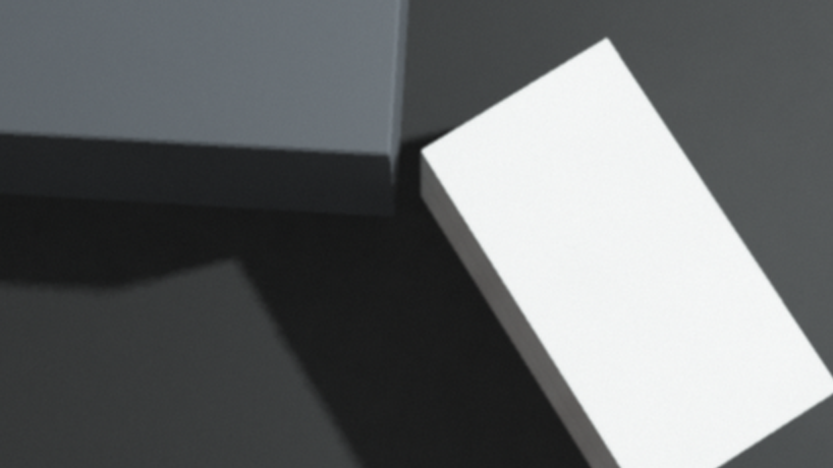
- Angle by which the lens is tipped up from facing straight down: 8 deg
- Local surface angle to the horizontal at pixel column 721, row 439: 0 deg
